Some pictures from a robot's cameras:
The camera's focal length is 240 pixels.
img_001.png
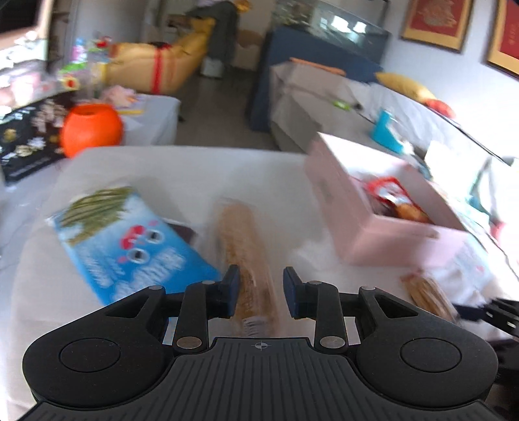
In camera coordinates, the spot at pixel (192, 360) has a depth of 0.052 metres.
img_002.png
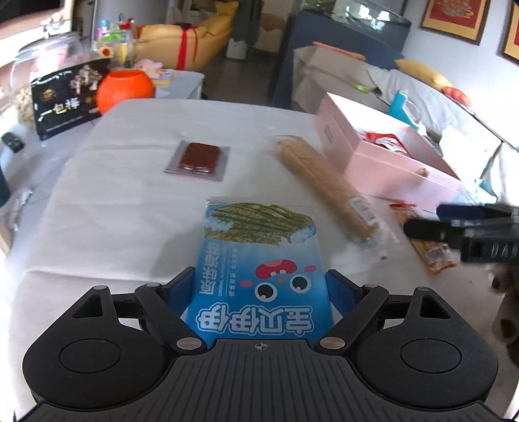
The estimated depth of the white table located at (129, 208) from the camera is 0.191 metres.
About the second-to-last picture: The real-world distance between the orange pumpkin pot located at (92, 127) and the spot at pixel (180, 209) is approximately 0.336 metres.
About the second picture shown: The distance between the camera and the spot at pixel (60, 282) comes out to 0.126 metres.
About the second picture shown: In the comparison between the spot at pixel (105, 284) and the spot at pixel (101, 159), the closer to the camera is the spot at pixel (105, 284).
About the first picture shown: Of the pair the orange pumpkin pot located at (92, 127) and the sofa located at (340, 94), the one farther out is the sofa.
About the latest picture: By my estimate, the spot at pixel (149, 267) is 0.159 metres from the camera.
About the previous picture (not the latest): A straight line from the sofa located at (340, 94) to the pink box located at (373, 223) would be 1.641 metres long.
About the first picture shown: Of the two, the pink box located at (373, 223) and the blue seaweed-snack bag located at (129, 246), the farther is the pink box.
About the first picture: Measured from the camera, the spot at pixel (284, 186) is 0.339 metres away.
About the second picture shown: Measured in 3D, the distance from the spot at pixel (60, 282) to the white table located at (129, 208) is 0.091 metres.
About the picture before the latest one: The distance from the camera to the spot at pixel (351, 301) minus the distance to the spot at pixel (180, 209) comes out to -0.161 metres.
